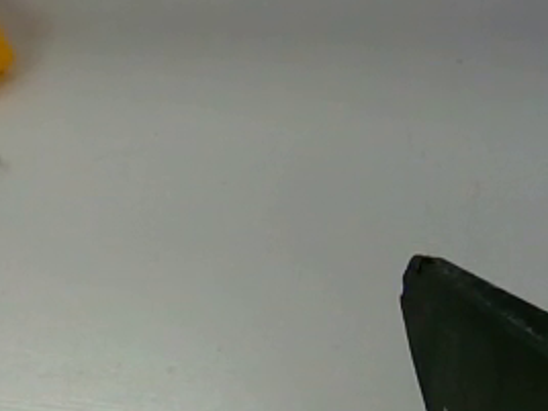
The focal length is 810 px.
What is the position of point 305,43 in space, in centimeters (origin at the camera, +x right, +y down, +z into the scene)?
(2.6, -14.1, 70.7)

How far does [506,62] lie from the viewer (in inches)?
26.05

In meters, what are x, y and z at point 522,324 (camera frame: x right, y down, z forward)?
(0.032, 0.015, 0.112)

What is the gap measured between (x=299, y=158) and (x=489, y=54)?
180 mm

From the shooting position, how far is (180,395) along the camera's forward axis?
518 mm

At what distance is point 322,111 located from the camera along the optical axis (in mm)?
655

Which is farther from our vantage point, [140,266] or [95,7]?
[95,7]

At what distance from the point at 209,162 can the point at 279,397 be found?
205 millimetres

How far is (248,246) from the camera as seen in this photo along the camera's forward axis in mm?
583

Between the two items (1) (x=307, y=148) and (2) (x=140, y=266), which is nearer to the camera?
(2) (x=140, y=266)

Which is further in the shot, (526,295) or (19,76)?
(19,76)

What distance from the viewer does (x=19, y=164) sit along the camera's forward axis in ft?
2.177

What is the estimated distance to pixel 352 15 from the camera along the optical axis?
28.40 inches

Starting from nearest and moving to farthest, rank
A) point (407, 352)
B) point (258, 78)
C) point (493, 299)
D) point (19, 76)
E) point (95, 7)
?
point (493, 299) < point (407, 352) < point (258, 78) < point (19, 76) < point (95, 7)

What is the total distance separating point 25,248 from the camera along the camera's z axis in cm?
60.7

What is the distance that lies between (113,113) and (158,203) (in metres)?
0.115

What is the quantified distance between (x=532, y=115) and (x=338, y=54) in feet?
0.539

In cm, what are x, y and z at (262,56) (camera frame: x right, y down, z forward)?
(-1.1, -13.1, 70.5)

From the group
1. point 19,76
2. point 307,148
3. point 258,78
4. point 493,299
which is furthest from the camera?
point 19,76

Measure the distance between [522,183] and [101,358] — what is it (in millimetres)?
315

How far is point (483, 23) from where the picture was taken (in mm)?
693

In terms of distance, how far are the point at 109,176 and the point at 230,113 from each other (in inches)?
4.44

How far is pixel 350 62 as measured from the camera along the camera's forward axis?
0.684 meters
